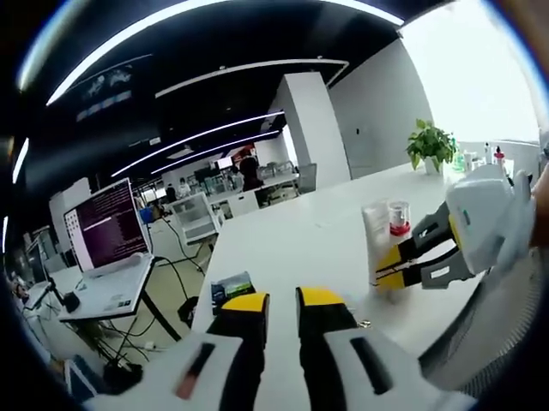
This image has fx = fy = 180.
The estimated depth of the surface at (239, 309) from the camera is 8.4 cm.
Of the two, the surface at (349, 205) and the surface at (341, 285), the one nearest the camera is the surface at (341, 285).
The depth gap between the surface at (421, 246) and the farther surface at (187, 305) is 92.9 cm.
